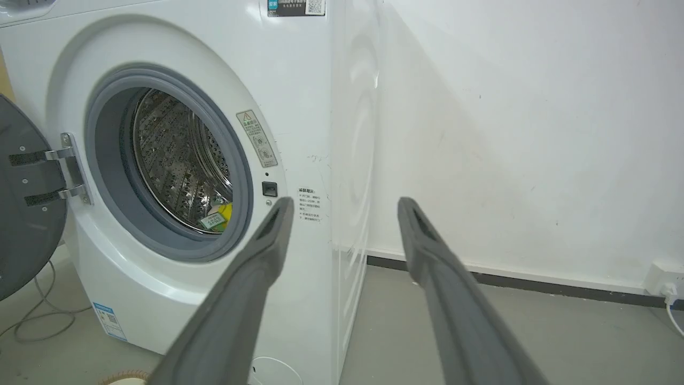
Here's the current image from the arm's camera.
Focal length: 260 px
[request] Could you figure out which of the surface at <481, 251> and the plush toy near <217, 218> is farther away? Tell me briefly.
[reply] The more distant is the surface at <481, 251>.
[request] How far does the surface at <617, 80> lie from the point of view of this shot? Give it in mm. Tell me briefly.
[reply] Roughly 626 mm.
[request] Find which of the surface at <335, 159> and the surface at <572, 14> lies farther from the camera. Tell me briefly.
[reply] That would be the surface at <572, 14>.
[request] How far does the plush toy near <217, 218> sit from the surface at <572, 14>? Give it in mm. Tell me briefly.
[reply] Best guess: 991 mm.
